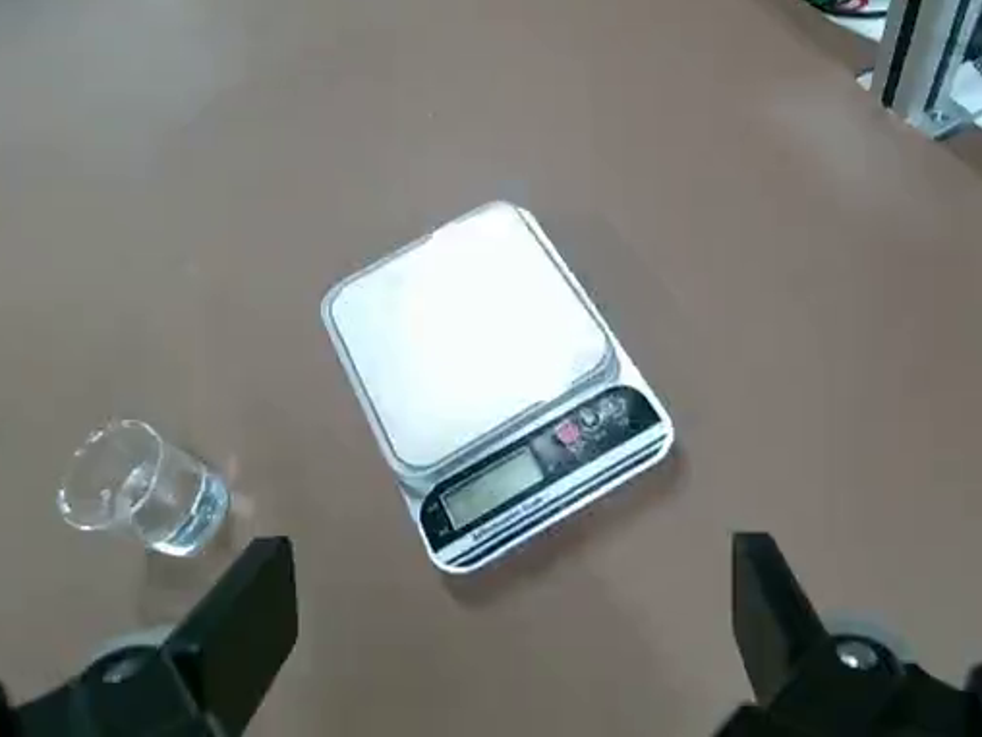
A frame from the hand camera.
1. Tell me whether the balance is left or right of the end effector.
left
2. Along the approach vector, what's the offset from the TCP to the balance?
265 mm
